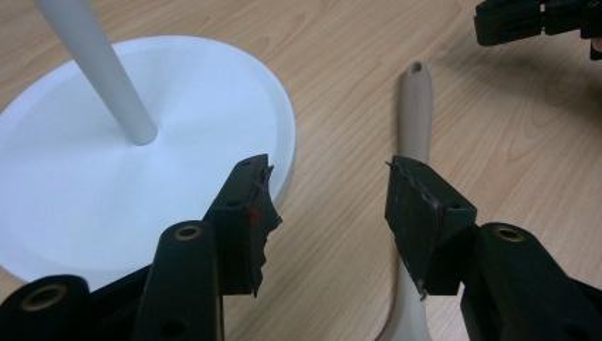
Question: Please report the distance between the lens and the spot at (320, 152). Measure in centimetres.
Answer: Its depth is about 22.3 centimetres.

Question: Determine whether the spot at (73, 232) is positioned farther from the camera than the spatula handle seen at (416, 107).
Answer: No.

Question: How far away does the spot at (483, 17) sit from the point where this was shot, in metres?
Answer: I'd say 0.224 metres.

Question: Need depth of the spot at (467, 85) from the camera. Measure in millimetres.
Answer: About 260 millimetres from the camera.

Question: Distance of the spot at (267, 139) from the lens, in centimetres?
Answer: That's 21.5 centimetres.

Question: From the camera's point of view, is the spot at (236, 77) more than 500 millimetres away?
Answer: No.

